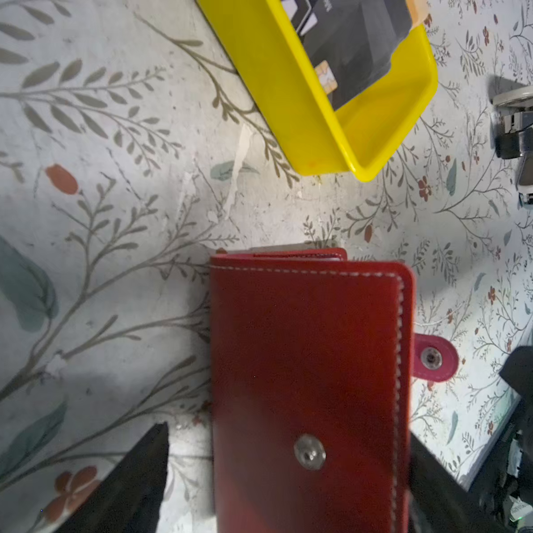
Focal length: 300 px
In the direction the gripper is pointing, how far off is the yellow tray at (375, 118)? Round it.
11 cm
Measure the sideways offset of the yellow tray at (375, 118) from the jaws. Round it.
5 cm right
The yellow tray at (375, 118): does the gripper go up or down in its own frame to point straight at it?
up
